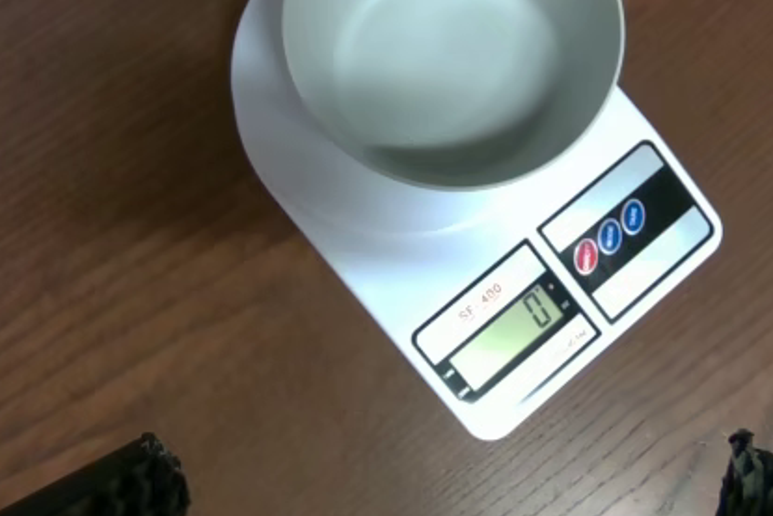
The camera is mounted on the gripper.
the scale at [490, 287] side-to-side offset relative to the gripper	1.5 centimetres right
the bowl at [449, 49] approach-axis distance ahead of gripper	19.7 centimetres
TCP correction for the bowl	0.3 centimetres left; 4.3 centimetres up
the scale ahead of fingertips along the approach axis	16.4 centimetres
